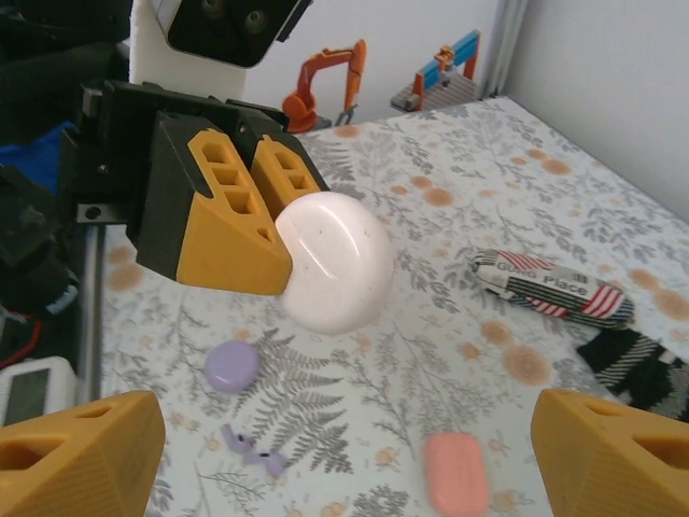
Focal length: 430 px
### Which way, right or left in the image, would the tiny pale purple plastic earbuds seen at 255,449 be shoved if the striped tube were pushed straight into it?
Left

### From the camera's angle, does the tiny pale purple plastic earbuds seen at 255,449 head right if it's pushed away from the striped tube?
No

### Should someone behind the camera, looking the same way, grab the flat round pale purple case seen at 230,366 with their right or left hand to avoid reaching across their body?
Left

